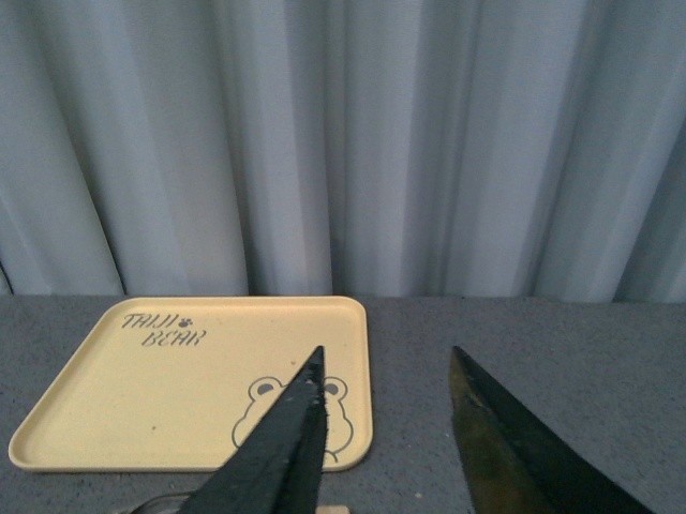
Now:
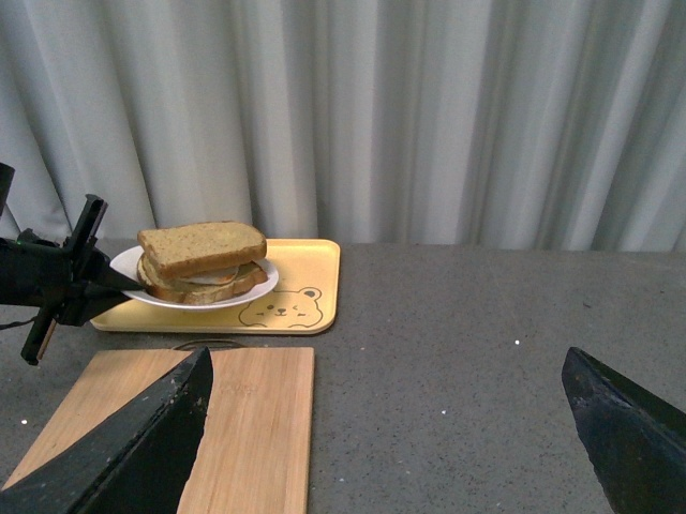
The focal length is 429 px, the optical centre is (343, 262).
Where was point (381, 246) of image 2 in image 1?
[416, 302]
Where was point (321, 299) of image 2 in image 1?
[347, 398]
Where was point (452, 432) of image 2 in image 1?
out of view
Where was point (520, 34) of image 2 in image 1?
[617, 21]
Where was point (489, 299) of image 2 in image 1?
[579, 391]
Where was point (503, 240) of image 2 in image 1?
[571, 289]
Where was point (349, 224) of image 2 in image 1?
[374, 273]
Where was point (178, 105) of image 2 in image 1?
[142, 127]
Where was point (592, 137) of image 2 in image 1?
out of view
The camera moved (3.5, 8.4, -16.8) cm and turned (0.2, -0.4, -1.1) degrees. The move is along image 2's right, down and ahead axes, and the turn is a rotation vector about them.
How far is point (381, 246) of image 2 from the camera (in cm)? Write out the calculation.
Same point in image 1: (416, 302)
Lens distortion: small
Corrected for the turn = (416, 302) rotated by (-0.2, 0.4, 1.1) degrees = (418, 305)
Shift in y = 305 − 246 = 59 px
Pixels from centre = 305 − 262 = 43 px
Depth = (focal length × move down − pixels from centre × move ahead) ÷ shift = (429 × 8.4 − 43 × (-16.8)) ÷ 59 = (3603.6 − (-722.4)) ÷ 59 = 4326 ÷ 59 = 73.3 cm
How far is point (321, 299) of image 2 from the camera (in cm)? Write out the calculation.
Same point in image 1: (347, 398)
Lens distortion: small
Corrected for the turn = (347, 398) rotated by (-0.2, 0.4, 1.1) degrees = (347, 400)
Shift in y = 400 − 299 = 101 px
Pixels from centre = 400 − 262 = 138 px
Depth = (focal length × move down − pixels from centre × move ahead) ÷ shift = (429 × 8.4 − 138 × (-16.8)) ÷ 101 = (3603.6 − (-2318.4)) ÷ 101 = 5922 ÷ 101 = 58.6 cm
